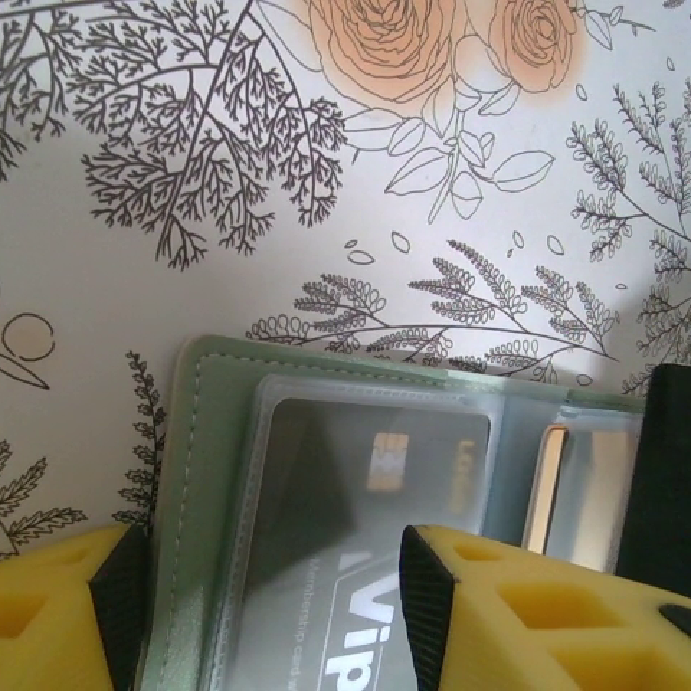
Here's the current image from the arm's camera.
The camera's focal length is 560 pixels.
(1) Which direction of camera yaw, left or right, would take the sage-green card holder near <220, 373> farther from the middle of the image?
Solution: Right
(2) Is there more horizontal room between the sage-green card holder near <220, 373> and the left edge of the photo than between it and the right edge?
Solution: No
